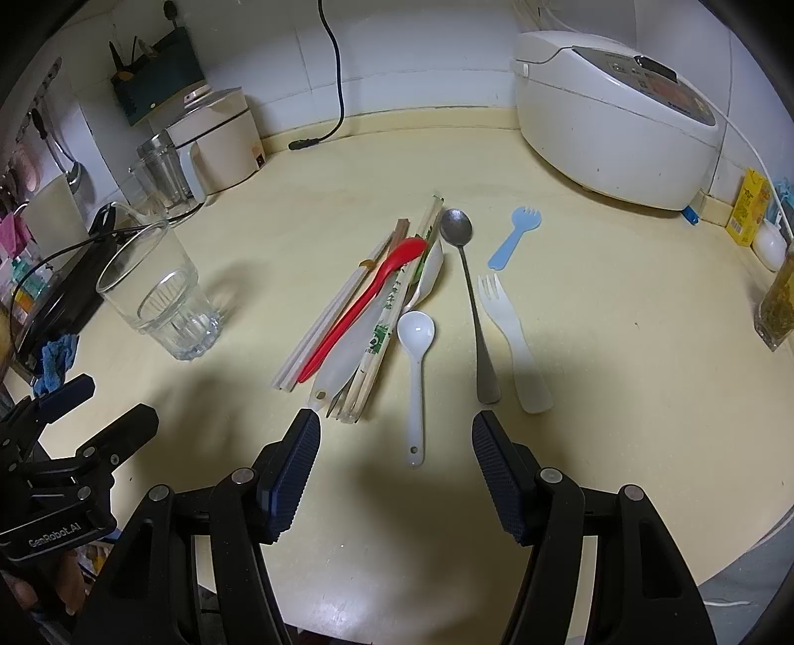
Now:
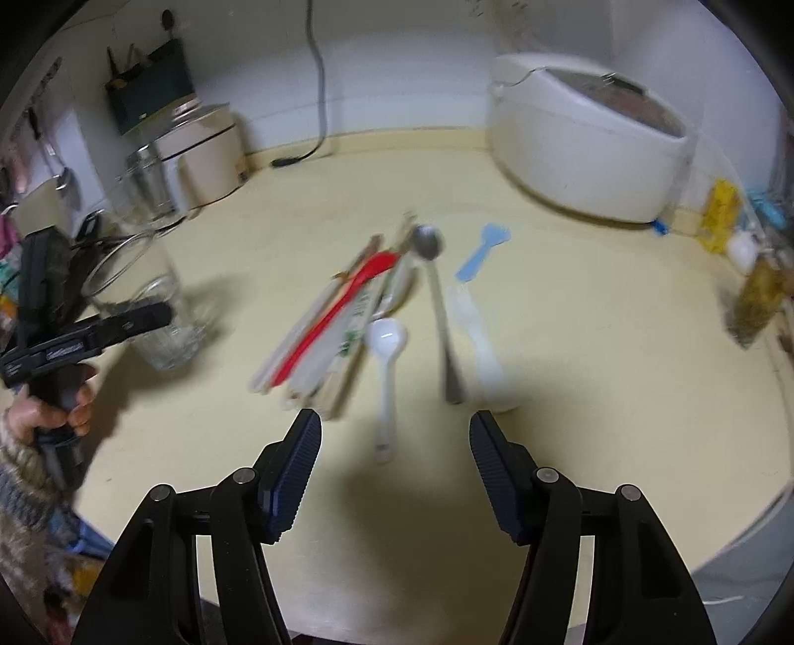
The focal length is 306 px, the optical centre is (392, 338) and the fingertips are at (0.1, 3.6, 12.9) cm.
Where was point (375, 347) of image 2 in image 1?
[405, 342]
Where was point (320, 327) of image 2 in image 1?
[347, 320]
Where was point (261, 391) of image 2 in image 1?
[286, 388]
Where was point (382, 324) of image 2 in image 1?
[411, 317]
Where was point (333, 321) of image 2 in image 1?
[361, 313]
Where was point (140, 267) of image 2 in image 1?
[154, 259]
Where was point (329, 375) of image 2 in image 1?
[358, 373]
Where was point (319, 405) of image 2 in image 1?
[348, 406]
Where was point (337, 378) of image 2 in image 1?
[366, 376]
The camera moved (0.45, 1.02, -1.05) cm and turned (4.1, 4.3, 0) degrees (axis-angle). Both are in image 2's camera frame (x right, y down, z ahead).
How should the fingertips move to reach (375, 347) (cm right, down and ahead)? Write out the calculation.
In image 1: (405, 342)
Lens distortion: small
Without the rotation = (405, 342) rotated by (-4.1, -4.3, 0) degrees = (382, 364)
Shift in y = 364 - 347 = 17 px
Pixels from centre = 364 - 338 = 26 px
Depth = (focal length × move down - pixels from centre × move ahead) / shift = (306 × 1.02 - 26 × (-1.05)) / 17 = (312.12 - (-27.3)) / 17 = 339.42 / 17 = 20.0 cm
Right of the camera = (x - centre x) × depth / focal length = (375 - 392) × 20.0 / 306 = -1.1 cm
Down from the camera = (y - centre y) × depth / focal length = (347 - 338) × 20.0 / 306 = 0.6 cm
From the fingertips = (right, down, depth) - fingertips = (-1.1, 0.6, 20.0) - (0.1, 3.6, 12.9) = (-1.2, -3.0, 7.1) cm
If I closed now, would that point be between the fingertips? no
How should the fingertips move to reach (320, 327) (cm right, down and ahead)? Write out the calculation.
In image 1: (347, 320)
Lens distortion: small
Without the rotation = (347, 320) rotated by (-4.1, -4.3, 0) degrees = (323, 342)
Shift in y = 342 - 327 = 15 px
Pixels from centre = 342 - 338 = 4 px
Depth = (focal length × move down - pixels from centre × move ahead) / shift = (306 × 1.02 - 4 × (-1.05)) / 15 = (312.12 - (-4.2)) / 15 = 316.32 / 15 = 21.1 cm
Right of the camera = (x - centre x) × depth / focal length = (320 - 392) × 21.1 / 306 = -5.0 cm
Down from the camera = (y - centre y) × depth / focal length = (327 - 338) × 21.1 / 306 = -0.8 cm
From the fingertips = (right, down, depth) - fingertips = (-5.0, -0.8, 21.1) - (0.1, 3.6, 12.9) = (-5.1, -4.4, 8.2) cm
If I closed now, would that point be between the fingertips? no
